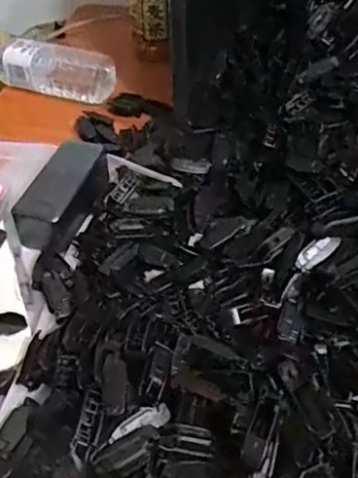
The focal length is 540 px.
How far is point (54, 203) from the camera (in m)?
0.550
